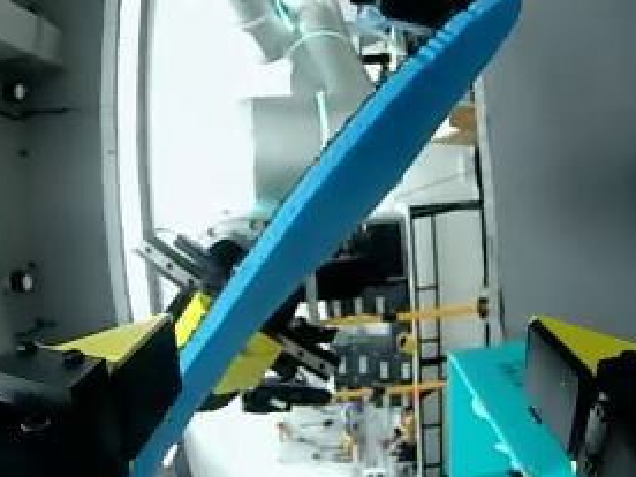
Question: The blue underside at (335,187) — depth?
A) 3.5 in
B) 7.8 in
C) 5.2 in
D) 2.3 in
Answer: C

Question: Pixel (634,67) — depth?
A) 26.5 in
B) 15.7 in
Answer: B

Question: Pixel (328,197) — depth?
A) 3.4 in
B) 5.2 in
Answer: B

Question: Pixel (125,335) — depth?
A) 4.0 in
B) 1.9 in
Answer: A

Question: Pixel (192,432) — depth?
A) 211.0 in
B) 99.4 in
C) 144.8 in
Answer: C

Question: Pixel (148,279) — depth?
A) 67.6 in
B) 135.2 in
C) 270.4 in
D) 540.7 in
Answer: B

